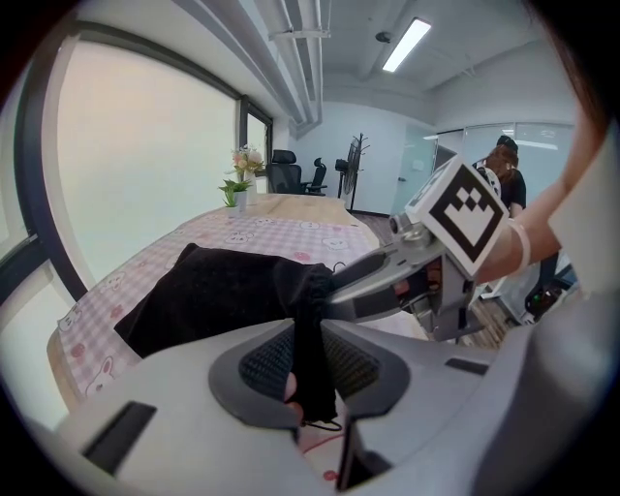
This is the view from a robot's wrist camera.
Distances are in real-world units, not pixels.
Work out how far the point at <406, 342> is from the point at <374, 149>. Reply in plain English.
The point at <374, 149> lies at a distance from the point at <406, 342> of about 3.75 meters.

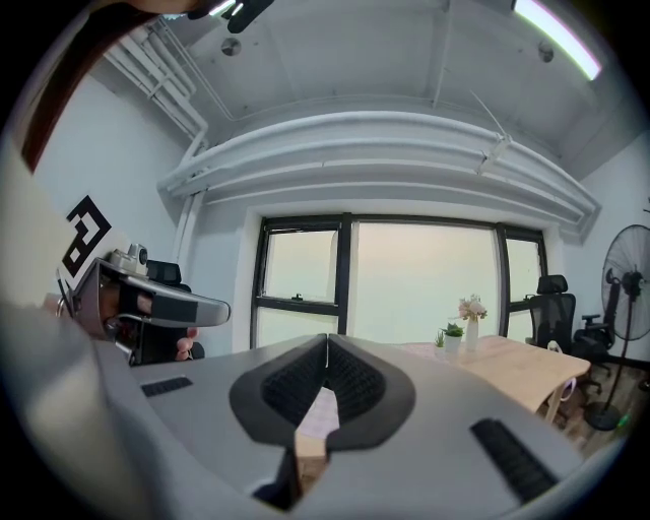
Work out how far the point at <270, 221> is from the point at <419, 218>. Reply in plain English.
The point at <419, 218> lies at a distance from the point at <270, 221> of about 1.55 meters.

